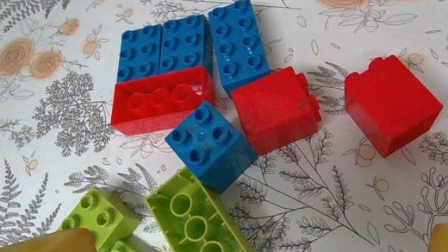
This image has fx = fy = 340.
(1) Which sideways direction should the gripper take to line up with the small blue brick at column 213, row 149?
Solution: left
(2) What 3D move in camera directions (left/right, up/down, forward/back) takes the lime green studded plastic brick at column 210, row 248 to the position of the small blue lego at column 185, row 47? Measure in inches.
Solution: left 1.0, up 4.6 and forward 2.3
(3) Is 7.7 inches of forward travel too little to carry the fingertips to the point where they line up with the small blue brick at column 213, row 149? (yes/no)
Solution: no
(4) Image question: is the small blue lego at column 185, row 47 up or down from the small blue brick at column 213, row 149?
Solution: up
